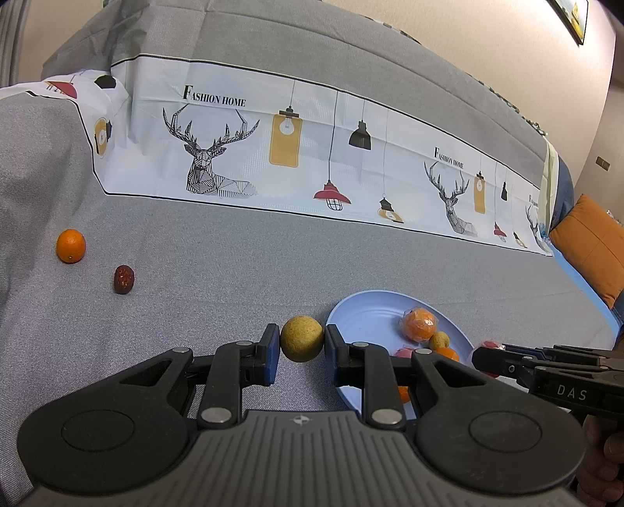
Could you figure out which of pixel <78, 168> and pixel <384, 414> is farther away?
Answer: pixel <78, 168>
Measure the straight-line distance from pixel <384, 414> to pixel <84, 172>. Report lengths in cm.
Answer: 43.9
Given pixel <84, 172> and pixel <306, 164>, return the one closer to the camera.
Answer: pixel <84, 172>
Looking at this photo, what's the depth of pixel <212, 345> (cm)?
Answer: 24.7
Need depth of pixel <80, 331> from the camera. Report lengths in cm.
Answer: 19.9
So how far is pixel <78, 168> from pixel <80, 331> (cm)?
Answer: 23.4
